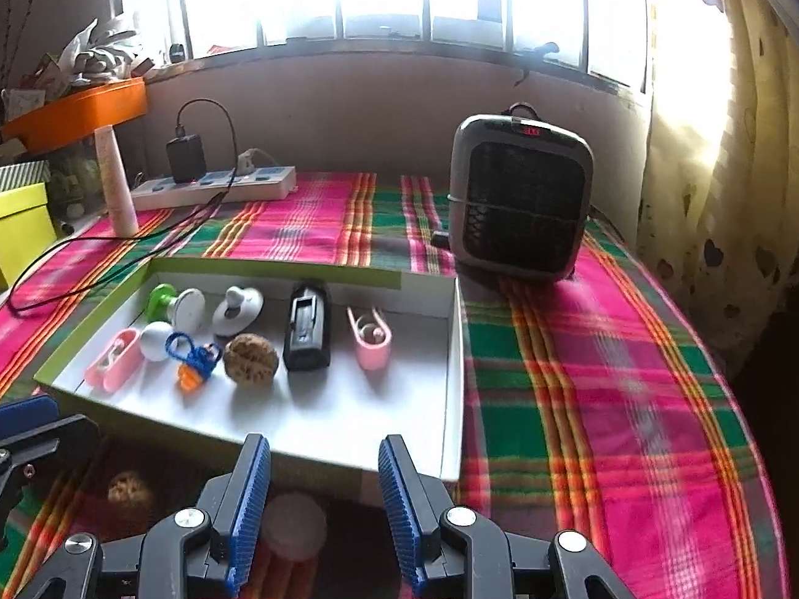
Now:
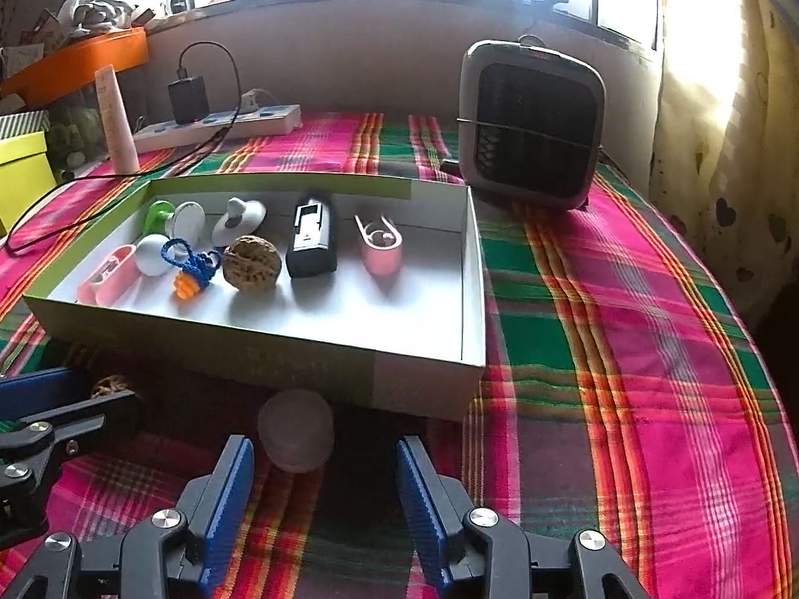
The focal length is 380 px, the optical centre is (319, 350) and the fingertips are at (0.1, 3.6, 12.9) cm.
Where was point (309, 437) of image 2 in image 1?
[305, 535]
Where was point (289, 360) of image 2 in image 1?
[287, 469]
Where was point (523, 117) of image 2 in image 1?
[511, 194]
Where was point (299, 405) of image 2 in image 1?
[295, 508]
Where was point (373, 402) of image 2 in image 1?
[361, 502]
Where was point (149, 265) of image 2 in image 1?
[153, 352]
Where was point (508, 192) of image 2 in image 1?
[496, 269]
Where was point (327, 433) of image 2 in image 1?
[320, 530]
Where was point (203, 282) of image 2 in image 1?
[205, 375]
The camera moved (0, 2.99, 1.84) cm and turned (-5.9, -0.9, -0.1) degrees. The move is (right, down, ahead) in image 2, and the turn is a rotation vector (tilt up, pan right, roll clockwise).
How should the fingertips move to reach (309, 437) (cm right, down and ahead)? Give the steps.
Same point in image 1: (305, 535)
Lens distortion: too large to triangulate
Estimated depth ≈ 12.8 cm
Right of the camera = (x - centre x) · depth / focal length = (309 - 319) · 12.8 / 380 = -0.3 cm
Down from the camera = (y - centre y) · depth / focal length = (437 - 350) · 12.8 / 380 = 2.9 cm
From the fingertips = (right, down, depth) - fingertips = (-0.3, 2.9, 12.8) - (0.1, 3.6, 12.9) = (-0.4, -0.7, -0.1) cm
Between the fingers? yes
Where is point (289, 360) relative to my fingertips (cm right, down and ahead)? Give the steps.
Same point in image 1: (287, 469)
Lens distortion: small
With the camera's turn undone = (287, 469) rotated by (5.9, 0.9, 0.1) degrees = (294, 427)
Parallax in y = 427 - 360 = 67 px
Pixels from centre = 427 - 350 = 77 px
Depth = (focal length · move down - pixels from centre · move ahead) / parallax = (380 · 2.99 - 77 · 1.84) / 67 = (1136.2 - 141.68) / 67 = 994.52 / 67 = 14.8 cm
Right of the camera = (x - centre x) · depth / focal length = (289 - 319) · 14.8 / 380 = -1.2 cm
Down from the camera = (y - centre y) · depth / focal length = (360 - 350) · 14.8 / 380 = 0.4 cm
From the fingertips = (right, down, depth) - fingertips = (-1.2, 0.4, 14.8) - (0.1, 3.6, 12.9) = (-1.3, -3.2, 1.9) cm
Between the fingers? no
